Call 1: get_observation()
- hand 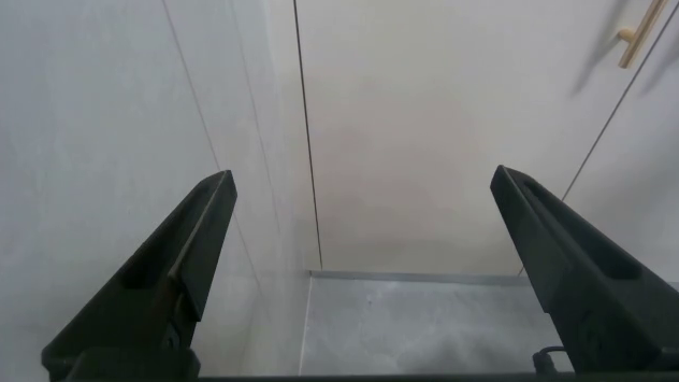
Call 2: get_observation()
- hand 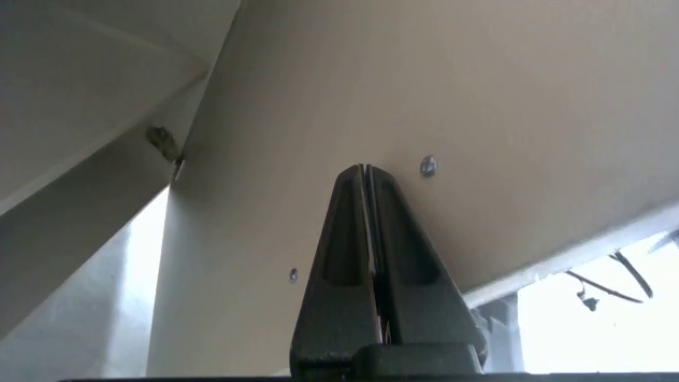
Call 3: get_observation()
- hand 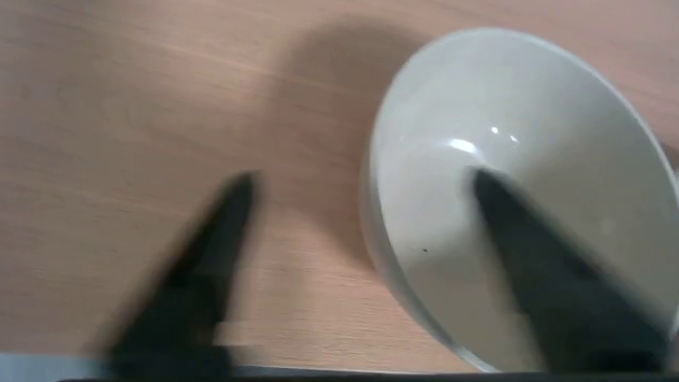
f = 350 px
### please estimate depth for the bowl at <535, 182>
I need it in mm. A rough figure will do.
208

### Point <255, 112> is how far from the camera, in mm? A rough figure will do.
185

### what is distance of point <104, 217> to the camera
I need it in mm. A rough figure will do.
170

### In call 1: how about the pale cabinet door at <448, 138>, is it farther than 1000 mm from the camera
No.

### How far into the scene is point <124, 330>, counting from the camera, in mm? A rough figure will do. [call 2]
619

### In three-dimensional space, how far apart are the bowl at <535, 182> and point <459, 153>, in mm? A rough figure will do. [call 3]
48

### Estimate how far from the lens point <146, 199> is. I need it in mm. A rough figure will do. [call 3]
175

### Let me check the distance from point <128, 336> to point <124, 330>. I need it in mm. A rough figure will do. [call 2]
12

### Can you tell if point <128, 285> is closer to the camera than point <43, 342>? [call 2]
No.

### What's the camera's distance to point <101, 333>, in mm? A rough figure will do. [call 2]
596

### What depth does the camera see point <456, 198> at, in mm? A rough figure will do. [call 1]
724

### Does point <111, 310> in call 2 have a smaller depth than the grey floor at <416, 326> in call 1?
Yes.

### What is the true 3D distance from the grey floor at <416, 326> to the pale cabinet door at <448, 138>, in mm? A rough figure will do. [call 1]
406

